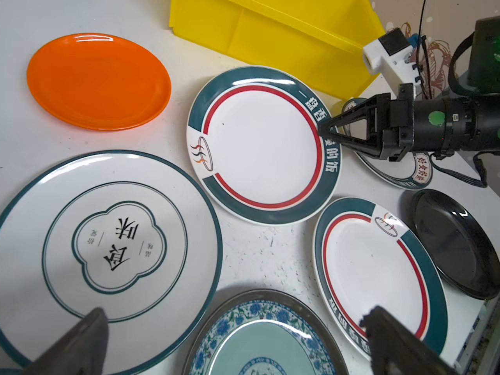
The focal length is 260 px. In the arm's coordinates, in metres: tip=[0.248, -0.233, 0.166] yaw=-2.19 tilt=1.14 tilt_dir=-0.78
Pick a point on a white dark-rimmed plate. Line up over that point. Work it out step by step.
White dark-rimmed plate: pixel (267, 167)
Spot straight below the gripper: (175, 349)
Gap right in the image ~ 0.095 m
Gap up in the image ~ 0.191 m
Image right, in the arm's axes = (cos(yaw), sin(yaw)) = (cos(-2.19), sin(-2.19)) = (-0.580, -0.814)
Image up, in the arm's axes = (-sin(yaw), cos(yaw)) = (0.814, -0.580)
Move = gap right * image right + gap up * image up = 0.095 * (-0.580, -0.814) + 0.191 * (0.814, -0.580) = (0.100, -0.188) m
New position = tip + move = (0.248, -0.233) + (0.100, -0.188) = (0.348, -0.421) m
Length of the move = sqrt(0.100**2 + (-0.188)**2) = 0.213 m
Lined up already (within 0.02 m)? 0.213 >= 0.02, so no
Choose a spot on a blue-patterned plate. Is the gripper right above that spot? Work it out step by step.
Blue-patterned plate: pixel (265, 356)
Spot straight below the gripper: (175, 349)
Gap right in the image ~ 0.081 m
Gap up in the image ~ -0.001 m
Image right, in the arm's axes = (cos(yaw), sin(yaw)) = (cos(-2.19), sin(-2.19)) = (-0.580, -0.814)
Image up, in the arm's axes = (-sin(yaw), cos(yaw)) = (0.814, -0.580)
Move = gap right * image right + gap up * image up = 0.081 * (-0.580, -0.814) + (-0.001) * (0.814, -0.580) = (-0.048, -0.065) m
New position = tip + move = (0.248, -0.233) + (-0.048, -0.065) = (0.200, -0.298) m
Length of the move = sqrt((-0.048)**2 + (-0.065)**2) = 0.081 m
Lined up (within 0.02 m)? 0.081 >= 0.02, so no
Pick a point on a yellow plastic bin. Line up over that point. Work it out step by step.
Yellow plastic bin: pixel (259, 6)
Spot straight below the gripper: (175, 349)
Gap right in the image ~ 0.053 m
Gap up in the image ~ 0.378 m
Image right, in the arm's axes = (cos(yaw), sin(yaw)) = (cos(-2.19), sin(-2.19)) = (-0.580, -0.814)
Image up, in the arm's axes = (-sin(yaw), cos(yaw)) = (0.814, -0.580)
Move = gap right * image right + gap up * image up = 0.053 * (-0.580, -0.814) + 0.378 * (0.814, -0.580) = (0.277, -0.262) m
New position = tip + move = (0.248, -0.233) + (0.277, -0.262) = (0.525, -0.495) m
Length of the move = sqrt(0.277**2 + (-0.262)**2) = 0.381 m
Lined up already (within 0.02 m)? 0.381 >= 0.02, so no
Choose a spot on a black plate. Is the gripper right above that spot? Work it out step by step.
Black plate: pixel (452, 236)
Spot straight below the gripper: (175, 349)
Gap right in the image ~ 0.400 m
Gap up in the image ~ 0.147 m
Image right, in the arm's axes = (cos(yaw), sin(yaw)) = (cos(-2.19), sin(-2.19)) = (-0.580, -0.814)
Image up, in the arm's axes = (-sin(yaw), cos(yaw)) = (0.814, -0.580)
Move = gap right * image right + gap up * image up = 0.400 * (-0.580, -0.814) + 0.147 * (0.814, -0.580) = (-0.112, -0.411) m
New position = tip + move = (0.248, -0.233) + (-0.112, -0.411) = (0.136, -0.644) m
Length of the move = sqrt((-0.112)**2 + (-0.411)**2) = 0.426 m
Lined up (within 0.02 m)? 0.426 >= 0.02, so no
